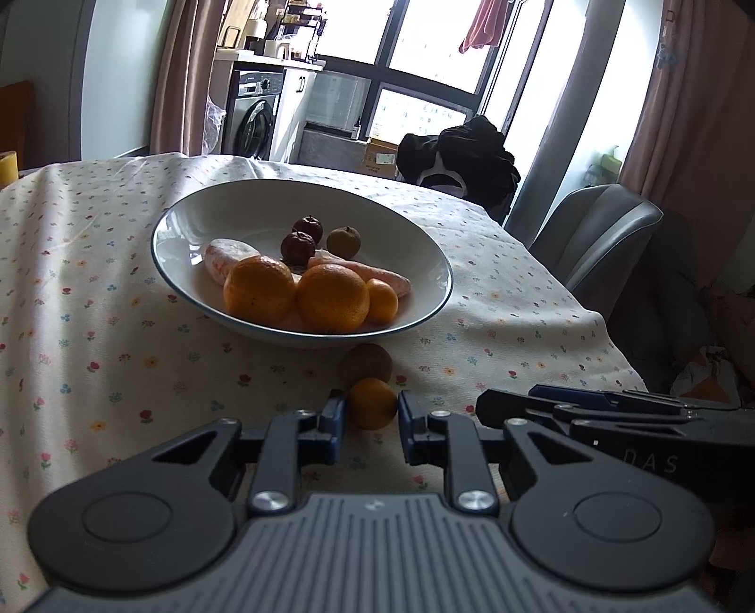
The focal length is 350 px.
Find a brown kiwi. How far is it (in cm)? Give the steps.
Pixel: (368, 363)
Opposite edges: (337, 370), (391, 359)
Span in pixels = sqrt((391 - 337)**2 + (370 - 359)**2) = 55 px
Real span ~ 2.8 cm
Distance from the camera = focal length * real span / span in pixels = 350 * 2.8 / 55 = 17.8 cm
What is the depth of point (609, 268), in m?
0.767
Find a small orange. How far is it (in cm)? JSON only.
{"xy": [371, 403], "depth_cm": 14.4}
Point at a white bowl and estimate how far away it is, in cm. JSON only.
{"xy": [198, 212], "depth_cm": 23.5}
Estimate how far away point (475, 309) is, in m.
0.277
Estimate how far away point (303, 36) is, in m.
1.991
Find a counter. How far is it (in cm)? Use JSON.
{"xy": [95, 340], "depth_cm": 15.3}
